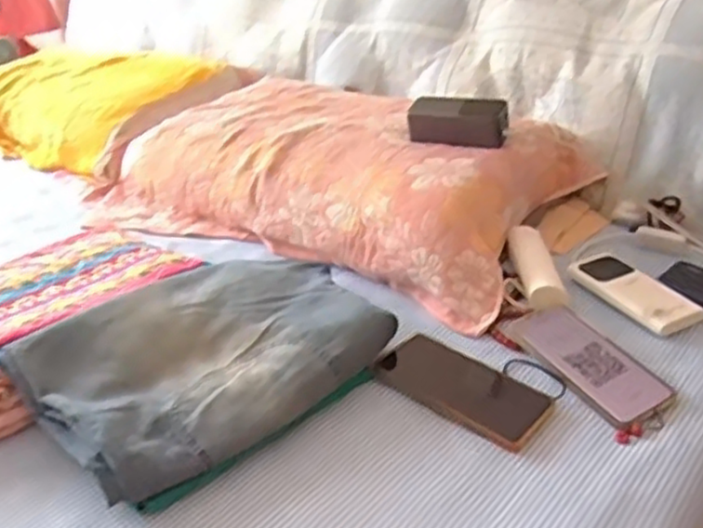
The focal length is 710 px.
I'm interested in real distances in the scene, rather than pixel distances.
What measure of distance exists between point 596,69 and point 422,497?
701mm

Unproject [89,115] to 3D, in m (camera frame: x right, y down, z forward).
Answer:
(-0.465, -0.263, 1.263)

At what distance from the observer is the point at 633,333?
0.767m

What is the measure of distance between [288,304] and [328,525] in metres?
0.256

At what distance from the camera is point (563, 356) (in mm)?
718

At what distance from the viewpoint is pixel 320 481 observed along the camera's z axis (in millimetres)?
601

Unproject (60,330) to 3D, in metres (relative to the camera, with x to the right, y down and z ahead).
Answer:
(-0.274, 0.063, 0.672)

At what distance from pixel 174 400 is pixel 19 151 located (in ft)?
3.034

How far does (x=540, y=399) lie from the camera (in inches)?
26.22

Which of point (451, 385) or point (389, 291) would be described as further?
point (389, 291)

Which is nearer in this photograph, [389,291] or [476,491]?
[476,491]

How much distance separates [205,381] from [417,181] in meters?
0.372

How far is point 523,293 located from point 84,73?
979mm

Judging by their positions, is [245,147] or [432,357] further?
[245,147]

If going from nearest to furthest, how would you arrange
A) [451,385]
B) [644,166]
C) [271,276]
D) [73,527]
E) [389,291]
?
1. [73,527]
2. [451,385]
3. [271,276]
4. [389,291]
5. [644,166]

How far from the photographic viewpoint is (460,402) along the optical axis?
2.209 feet

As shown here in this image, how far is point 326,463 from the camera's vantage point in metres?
0.618

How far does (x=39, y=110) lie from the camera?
1334 millimetres

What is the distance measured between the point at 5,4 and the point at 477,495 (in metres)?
2.201

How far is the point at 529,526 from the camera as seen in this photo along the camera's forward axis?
1.850 ft

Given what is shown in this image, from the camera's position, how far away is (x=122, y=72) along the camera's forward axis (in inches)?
51.87

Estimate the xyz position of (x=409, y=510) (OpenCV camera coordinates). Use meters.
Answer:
(0.047, 0.199, 0.573)

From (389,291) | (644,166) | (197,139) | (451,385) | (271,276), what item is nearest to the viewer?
(451,385)
